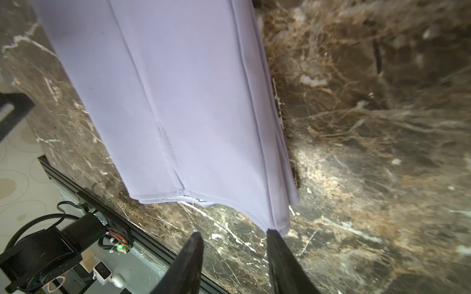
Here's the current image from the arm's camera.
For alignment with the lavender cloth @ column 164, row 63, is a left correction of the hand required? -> Yes
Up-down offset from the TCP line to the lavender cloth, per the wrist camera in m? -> Up: 0.084 m
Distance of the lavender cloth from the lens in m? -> 0.131 m
